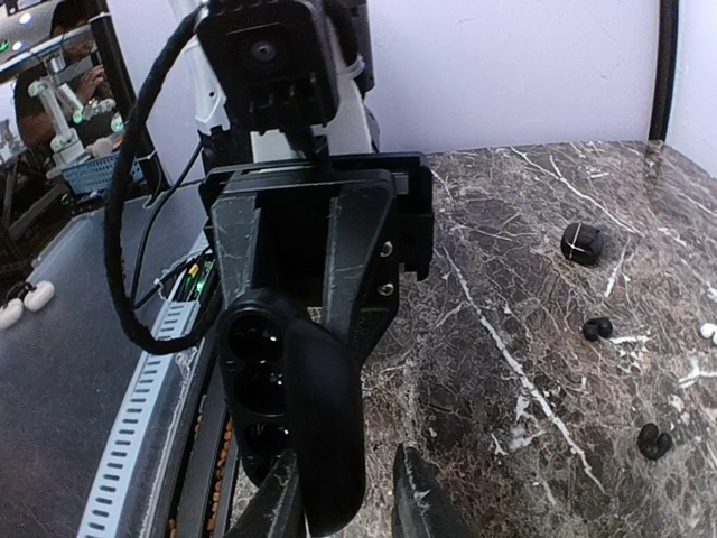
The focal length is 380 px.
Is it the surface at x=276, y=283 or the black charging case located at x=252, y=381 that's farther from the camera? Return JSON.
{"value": "surface at x=276, y=283"}
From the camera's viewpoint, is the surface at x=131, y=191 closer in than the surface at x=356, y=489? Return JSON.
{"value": false}
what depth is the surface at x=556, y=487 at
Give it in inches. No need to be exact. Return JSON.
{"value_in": 7}
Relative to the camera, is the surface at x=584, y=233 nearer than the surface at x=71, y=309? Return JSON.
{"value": true}
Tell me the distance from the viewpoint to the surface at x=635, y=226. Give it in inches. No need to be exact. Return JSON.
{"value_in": 14}
